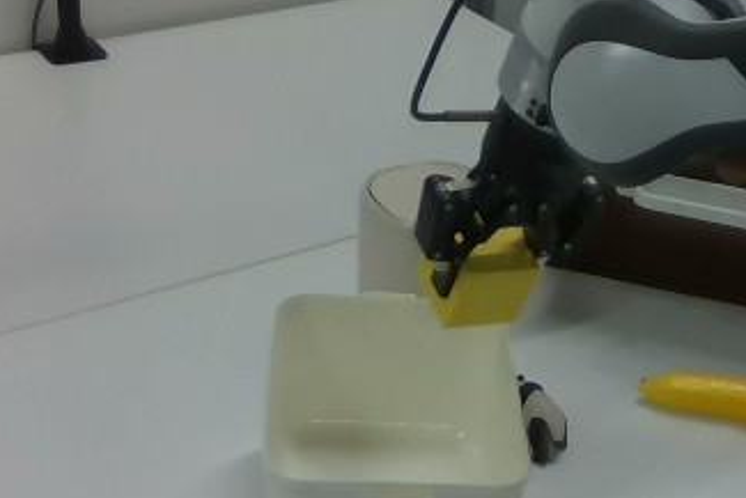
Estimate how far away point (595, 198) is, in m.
0.996
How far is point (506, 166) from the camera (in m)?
0.925
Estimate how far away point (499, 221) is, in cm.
96.7
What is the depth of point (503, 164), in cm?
92.6
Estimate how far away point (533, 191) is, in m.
0.929
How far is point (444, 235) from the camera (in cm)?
96.4
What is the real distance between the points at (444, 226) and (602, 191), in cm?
12.1
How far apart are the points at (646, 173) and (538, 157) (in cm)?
16.9
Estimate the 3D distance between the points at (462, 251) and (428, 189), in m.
0.058
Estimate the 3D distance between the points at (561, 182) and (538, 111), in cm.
6.3
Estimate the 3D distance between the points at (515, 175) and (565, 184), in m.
0.035
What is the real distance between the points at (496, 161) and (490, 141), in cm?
1.6
